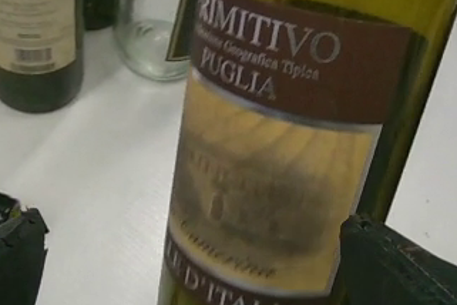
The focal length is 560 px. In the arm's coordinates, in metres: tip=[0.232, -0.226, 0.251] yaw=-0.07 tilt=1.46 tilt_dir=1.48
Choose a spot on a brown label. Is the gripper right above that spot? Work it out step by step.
Brown label: at (302, 63)
Going straight down, the gripper lands at: (179, 274)
Error right in the picture ≈ 0.020 m
Error up in the picture ≈ 0.027 m
Picture right, in the arm's axes = (cos(yaw), sin(yaw)) = (cos(-0.07), sin(-0.07)) = (0.998, -0.070)
Picture up, in the arm's axes = (-sin(yaw), cos(yaw)) = (0.070, 0.998)
Move = error right * picture right + error up * picture up = 0.020 * (0.998, -0.070) + 0.027 * (0.070, 0.998) = (0.022, 0.026) m
New position = tip + move = (0.232, -0.226) + (0.022, 0.026) = (0.254, -0.200) m
Length of the move = sqrt(0.022^2 + 0.026^2) = 0.034 m
Lined up (within 0.02 m)? 0.034 >= 0.02, so no
